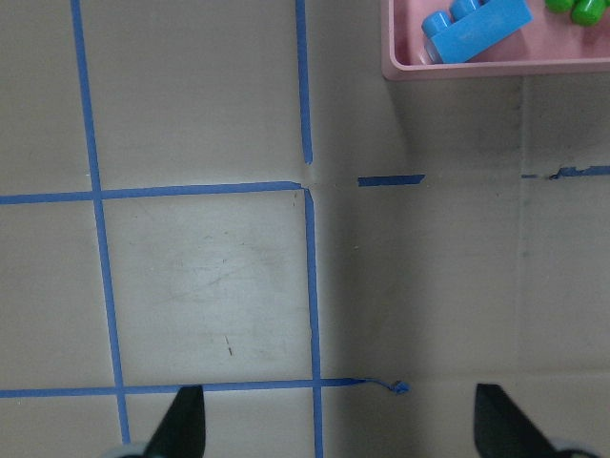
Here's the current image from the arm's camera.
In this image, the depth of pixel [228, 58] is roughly 47.5 cm.
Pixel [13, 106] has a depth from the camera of 48.5 cm.
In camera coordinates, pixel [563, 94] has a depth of 47.7 cm.
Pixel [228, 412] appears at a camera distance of 54.1 cm.
